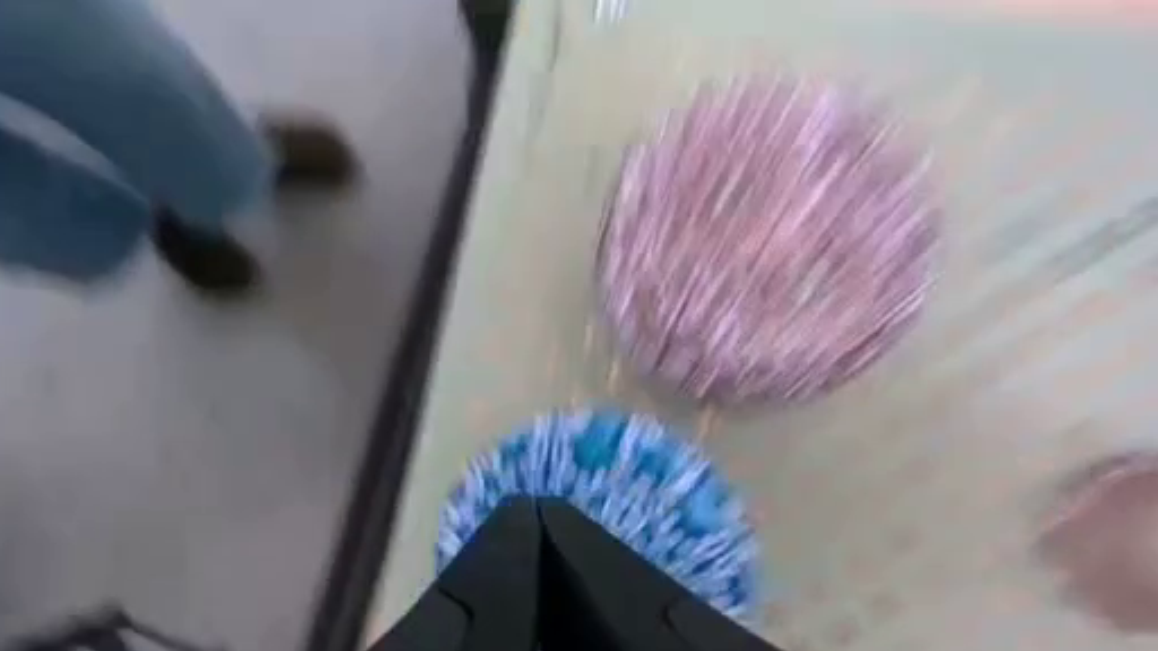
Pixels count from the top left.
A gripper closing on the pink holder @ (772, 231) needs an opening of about 6.2 cm.
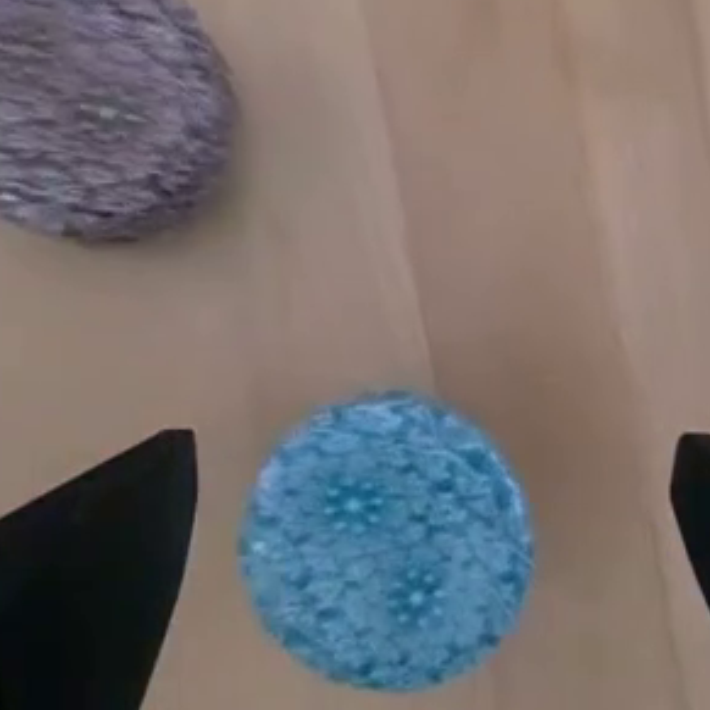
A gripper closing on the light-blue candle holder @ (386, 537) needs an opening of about 6.1 cm.
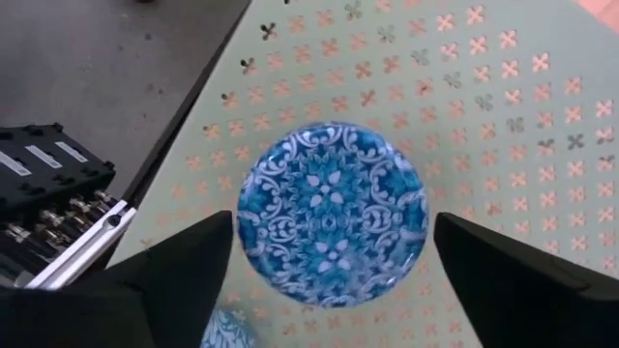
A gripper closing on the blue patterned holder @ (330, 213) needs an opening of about 5.7 cm.
